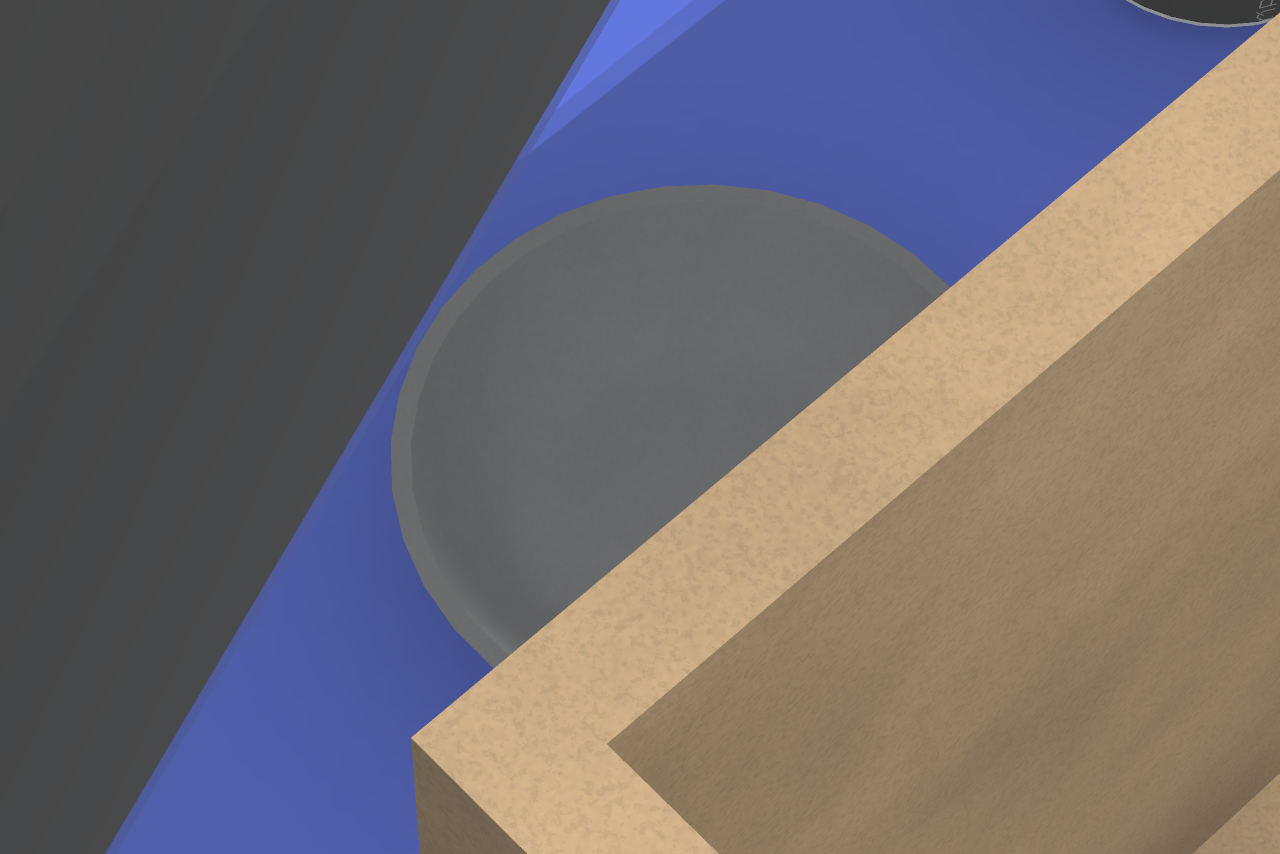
How far back from the lens is the spot at pixel (779,526)? I'd say 40.2 cm.
depth of the spot at pixel (1044,609) The spot at pixel (1044,609) sits about 47.0 cm away.
In this picture, how far from the camera is the spot at pixel (403,779)? Roughly 62.9 cm.
Less than 130 cm from the camera: is that where the spot at pixel (720,347) is? (Y/N) Y.
i need the depth for the spot at pixel (1063,182) 68.0 cm or so.
What's the distance to the spot at pixel (7,663) from the camera position? Roughly 113.3 cm.
Determine whether the spot at pixel (954,321) is positioned at a distance of less than 100 cm from the camera. (Y/N) Y.
